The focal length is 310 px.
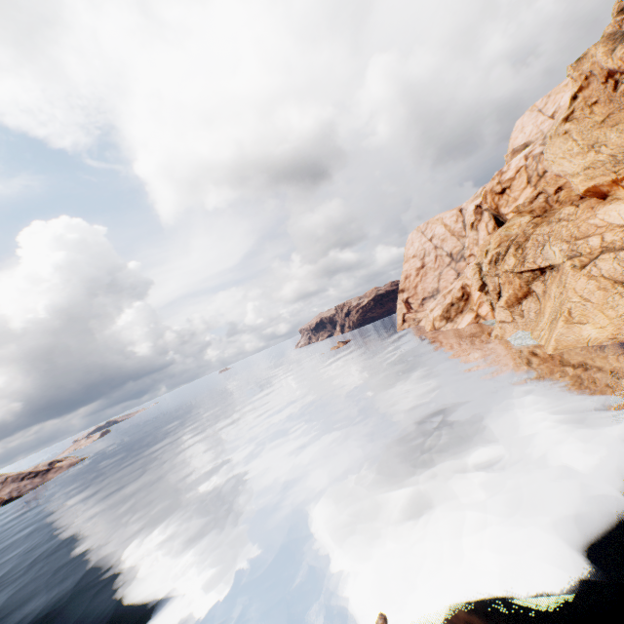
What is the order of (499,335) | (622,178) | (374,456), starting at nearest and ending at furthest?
(374,456) < (622,178) < (499,335)

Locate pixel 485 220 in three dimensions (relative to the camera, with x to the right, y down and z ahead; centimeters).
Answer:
(3807, -2005, 6862)

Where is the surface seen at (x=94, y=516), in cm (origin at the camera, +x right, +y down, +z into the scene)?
(-3198, 2997, 4578)

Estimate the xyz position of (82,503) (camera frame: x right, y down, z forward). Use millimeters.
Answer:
(-40891, 34119, 55562)

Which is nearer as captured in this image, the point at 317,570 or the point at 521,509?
the point at 521,509

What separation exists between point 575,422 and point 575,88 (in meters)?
37.1

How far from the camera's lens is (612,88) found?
104ft

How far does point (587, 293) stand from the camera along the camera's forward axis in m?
33.2

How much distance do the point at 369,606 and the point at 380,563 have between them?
2361 mm

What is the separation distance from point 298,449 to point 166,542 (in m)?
15.3

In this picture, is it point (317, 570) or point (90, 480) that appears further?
point (90, 480)

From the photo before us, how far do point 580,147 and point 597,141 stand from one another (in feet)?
6.50

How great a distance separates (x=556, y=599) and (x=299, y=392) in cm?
5821

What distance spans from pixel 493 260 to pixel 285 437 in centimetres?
4117

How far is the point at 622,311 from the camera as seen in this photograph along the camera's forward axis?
3014cm

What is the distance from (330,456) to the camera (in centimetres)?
3192

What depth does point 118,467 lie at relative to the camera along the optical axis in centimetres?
7344

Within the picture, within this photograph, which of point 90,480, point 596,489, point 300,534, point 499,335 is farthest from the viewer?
point 90,480

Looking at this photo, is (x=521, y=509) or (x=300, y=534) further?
(x=300, y=534)

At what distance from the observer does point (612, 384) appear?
23516 mm

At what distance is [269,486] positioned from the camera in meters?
31.3

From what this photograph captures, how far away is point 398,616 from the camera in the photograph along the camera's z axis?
45.3ft

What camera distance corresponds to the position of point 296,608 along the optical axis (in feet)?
53.8
